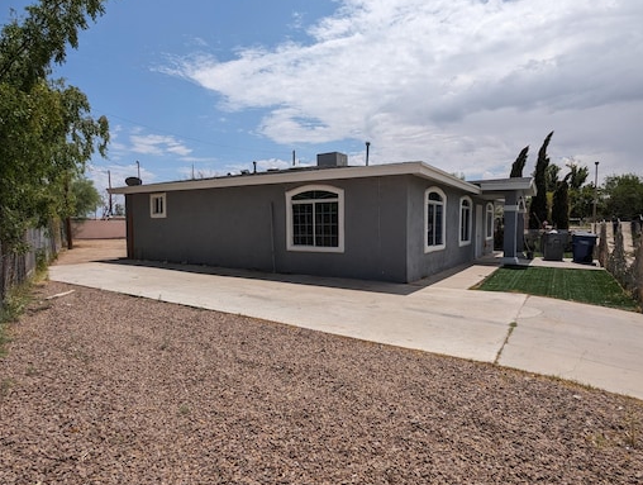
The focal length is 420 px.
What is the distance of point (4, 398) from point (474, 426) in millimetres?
3800

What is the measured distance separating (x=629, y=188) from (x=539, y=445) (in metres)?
57.0

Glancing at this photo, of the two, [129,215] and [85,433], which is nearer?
[85,433]

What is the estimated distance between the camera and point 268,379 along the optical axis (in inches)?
159

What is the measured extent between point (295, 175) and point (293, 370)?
726 cm

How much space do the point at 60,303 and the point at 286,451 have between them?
6735mm

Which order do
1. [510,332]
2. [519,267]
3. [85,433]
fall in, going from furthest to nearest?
[519,267]
[510,332]
[85,433]

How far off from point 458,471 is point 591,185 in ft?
190

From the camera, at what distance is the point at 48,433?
9.70 ft

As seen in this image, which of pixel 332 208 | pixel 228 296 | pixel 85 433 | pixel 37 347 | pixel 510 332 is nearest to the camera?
pixel 85 433

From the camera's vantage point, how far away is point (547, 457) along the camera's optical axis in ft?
9.05

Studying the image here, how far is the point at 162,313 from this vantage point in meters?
6.86

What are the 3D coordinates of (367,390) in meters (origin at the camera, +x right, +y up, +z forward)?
(0.42, -1.33, 3.79)

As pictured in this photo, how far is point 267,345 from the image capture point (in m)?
5.14

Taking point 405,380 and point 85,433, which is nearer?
point 85,433

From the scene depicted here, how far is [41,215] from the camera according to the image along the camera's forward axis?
795cm

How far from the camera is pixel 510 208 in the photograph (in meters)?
14.1

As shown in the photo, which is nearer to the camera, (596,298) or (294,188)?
(596,298)

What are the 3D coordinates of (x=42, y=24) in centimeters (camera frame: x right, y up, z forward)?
(-444, 347, 664)

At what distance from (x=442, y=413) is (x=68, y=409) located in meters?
2.96

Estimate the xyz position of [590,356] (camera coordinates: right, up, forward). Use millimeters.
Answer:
(3134, -1325, 4906)

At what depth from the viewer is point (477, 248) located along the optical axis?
666 inches

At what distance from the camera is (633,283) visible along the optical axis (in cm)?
838
